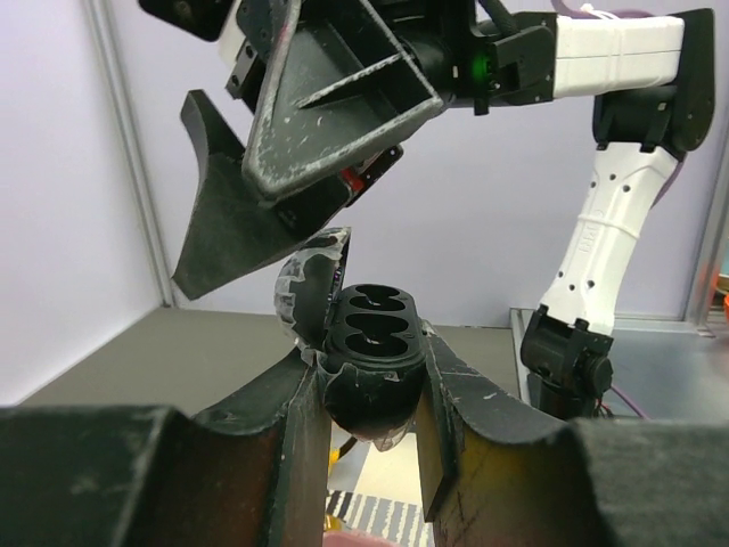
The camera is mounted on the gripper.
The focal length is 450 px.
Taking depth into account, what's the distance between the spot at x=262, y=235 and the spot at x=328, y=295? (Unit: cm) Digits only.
11.8
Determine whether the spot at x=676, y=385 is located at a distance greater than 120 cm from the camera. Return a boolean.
false
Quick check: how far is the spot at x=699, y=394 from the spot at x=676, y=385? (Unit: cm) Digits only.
2.8
